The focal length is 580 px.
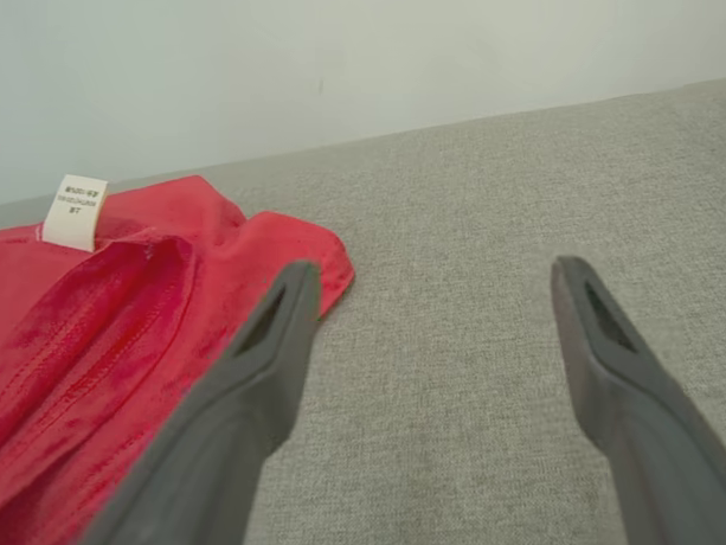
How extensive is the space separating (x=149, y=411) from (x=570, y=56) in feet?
1.678

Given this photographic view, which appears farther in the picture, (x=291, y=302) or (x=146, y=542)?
(x=291, y=302)

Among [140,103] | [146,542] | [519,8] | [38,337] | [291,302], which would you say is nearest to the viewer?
[146,542]

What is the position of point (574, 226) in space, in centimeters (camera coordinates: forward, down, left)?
(26.3, -2.2, -10.1)

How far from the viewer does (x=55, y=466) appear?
207 millimetres

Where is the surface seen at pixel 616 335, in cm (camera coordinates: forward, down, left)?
(9.0, 1.0, -4.2)

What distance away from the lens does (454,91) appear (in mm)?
586

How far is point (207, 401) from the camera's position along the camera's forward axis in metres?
0.081

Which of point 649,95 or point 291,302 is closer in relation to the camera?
point 291,302

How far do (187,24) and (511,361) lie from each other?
0.523 meters

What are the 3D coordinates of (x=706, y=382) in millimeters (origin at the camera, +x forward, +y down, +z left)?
(180, 38, -116)

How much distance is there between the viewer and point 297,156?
0.441m

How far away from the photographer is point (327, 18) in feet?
1.863

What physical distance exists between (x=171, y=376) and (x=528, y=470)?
132 mm

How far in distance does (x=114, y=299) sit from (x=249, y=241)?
0.058 metres

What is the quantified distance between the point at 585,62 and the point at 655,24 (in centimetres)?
7.5

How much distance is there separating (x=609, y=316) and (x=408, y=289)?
0.168 meters

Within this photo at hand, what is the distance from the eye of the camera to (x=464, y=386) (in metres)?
0.208

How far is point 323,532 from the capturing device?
0.181 meters

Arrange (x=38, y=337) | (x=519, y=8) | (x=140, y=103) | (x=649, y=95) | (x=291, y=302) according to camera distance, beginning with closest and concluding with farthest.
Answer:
(x=291, y=302)
(x=38, y=337)
(x=649, y=95)
(x=519, y=8)
(x=140, y=103)

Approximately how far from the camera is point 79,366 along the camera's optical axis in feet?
0.752

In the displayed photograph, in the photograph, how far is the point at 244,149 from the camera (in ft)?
2.153

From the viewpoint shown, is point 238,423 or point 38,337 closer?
point 238,423
